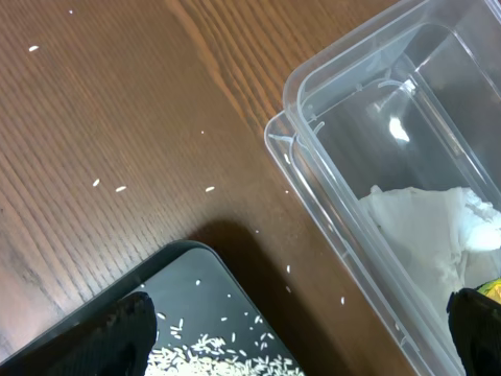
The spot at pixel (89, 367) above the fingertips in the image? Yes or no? no
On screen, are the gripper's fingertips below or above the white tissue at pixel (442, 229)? below
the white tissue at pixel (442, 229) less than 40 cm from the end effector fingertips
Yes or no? yes
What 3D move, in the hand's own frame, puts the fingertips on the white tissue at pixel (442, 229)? 10.7 cm right, 6.6 cm down, 14.3 cm forward
